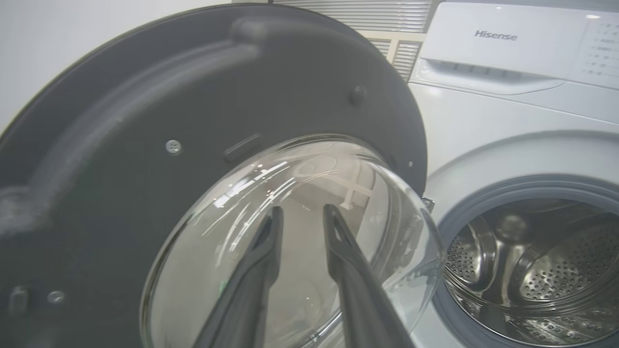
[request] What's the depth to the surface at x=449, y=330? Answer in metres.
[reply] The estimated depth of the surface at x=449, y=330 from the camera is 0.404 metres.
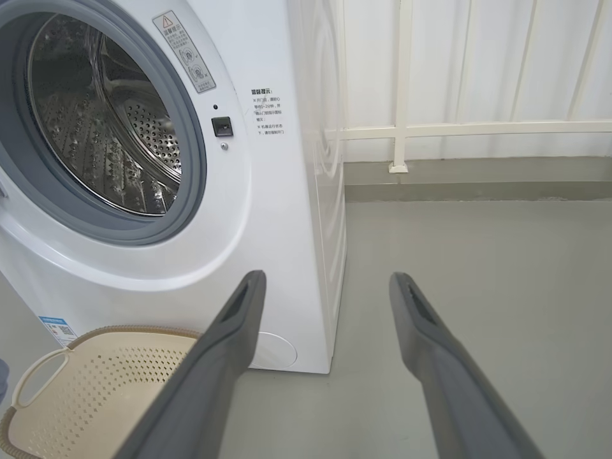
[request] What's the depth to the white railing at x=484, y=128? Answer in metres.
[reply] The estimated depth of the white railing at x=484, y=128 from the camera is 1.022 metres.
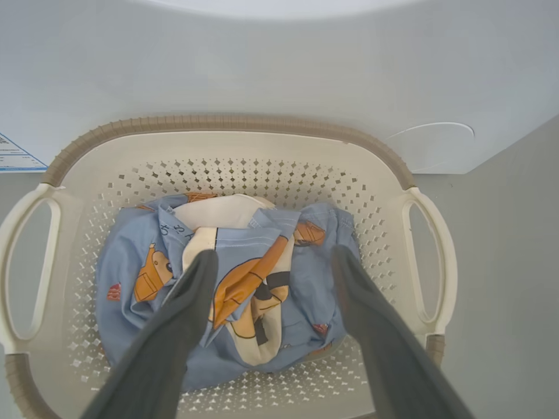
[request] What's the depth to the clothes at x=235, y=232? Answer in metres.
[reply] The estimated depth of the clothes at x=235, y=232 from the camera is 0.255 metres.
